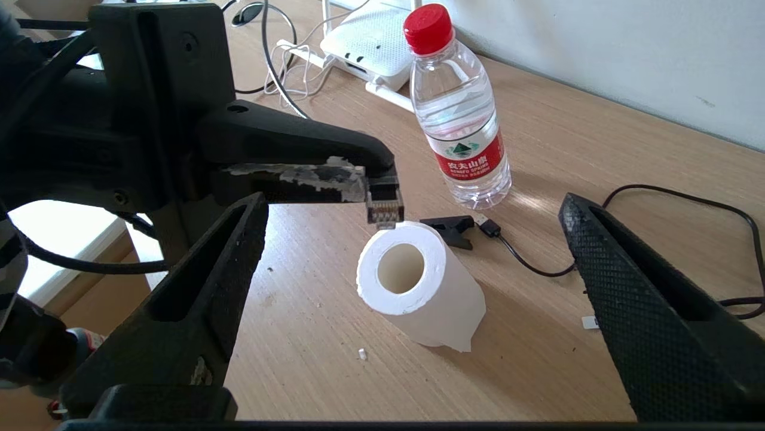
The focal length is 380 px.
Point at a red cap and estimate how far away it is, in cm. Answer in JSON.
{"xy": [429, 30], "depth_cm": 27.6}
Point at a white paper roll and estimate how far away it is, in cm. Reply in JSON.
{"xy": [413, 282], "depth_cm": 30.0}
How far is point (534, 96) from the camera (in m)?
0.457
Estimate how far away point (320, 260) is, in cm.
45.5
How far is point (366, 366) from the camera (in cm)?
37.1
